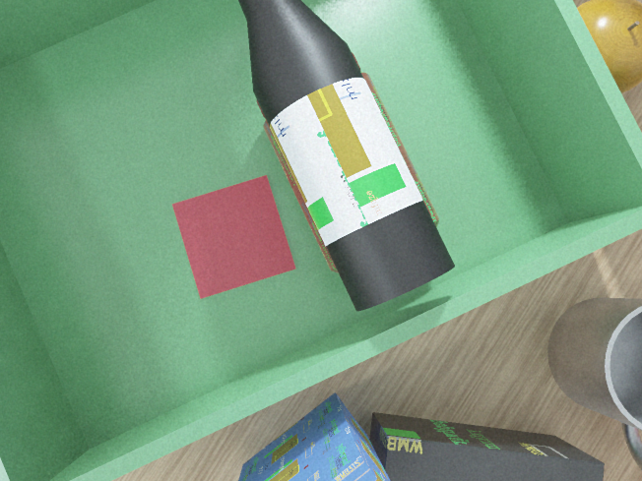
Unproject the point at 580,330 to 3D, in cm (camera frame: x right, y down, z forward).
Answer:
(17.1, 6.0, 43.4)

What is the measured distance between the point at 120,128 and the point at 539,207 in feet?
1.027

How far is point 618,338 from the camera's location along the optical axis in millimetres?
475

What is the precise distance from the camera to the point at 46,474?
379 millimetres

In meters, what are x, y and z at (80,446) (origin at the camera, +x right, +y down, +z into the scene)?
(-0.165, 0.141, 0.441)

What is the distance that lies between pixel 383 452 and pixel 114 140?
28.8cm

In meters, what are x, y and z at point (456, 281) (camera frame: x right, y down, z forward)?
(0.090, 0.027, 0.434)

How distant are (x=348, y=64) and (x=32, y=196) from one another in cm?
26.1

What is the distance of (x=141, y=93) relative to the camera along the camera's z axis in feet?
1.555

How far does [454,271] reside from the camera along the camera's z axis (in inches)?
18.67

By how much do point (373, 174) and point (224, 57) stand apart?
20.1 cm

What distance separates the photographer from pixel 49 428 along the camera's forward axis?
0.409 metres

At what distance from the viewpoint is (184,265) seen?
18.35 inches

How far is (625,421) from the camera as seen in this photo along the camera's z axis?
0.399 metres

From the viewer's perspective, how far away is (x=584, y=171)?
16.76 inches

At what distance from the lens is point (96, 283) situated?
46.2 cm

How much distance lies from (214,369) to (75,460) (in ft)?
0.352
